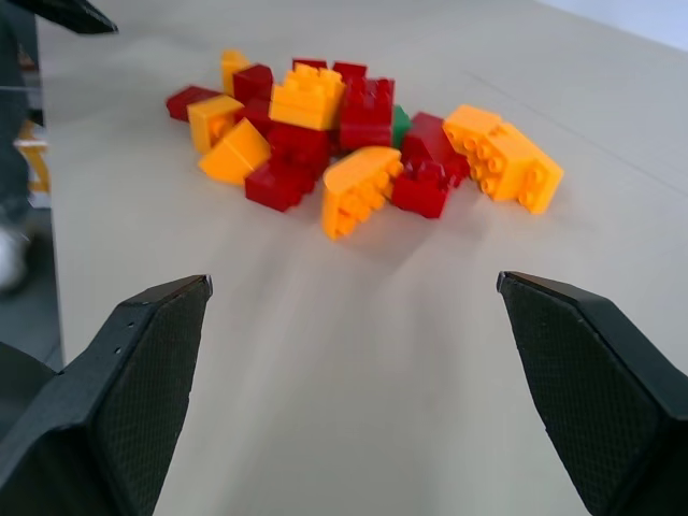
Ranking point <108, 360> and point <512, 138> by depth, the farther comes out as point <512, 138>.
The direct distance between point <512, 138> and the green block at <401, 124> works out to 2.8 inches.
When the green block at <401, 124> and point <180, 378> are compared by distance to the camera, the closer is point <180, 378>.
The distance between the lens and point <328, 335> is 7.6 inches.
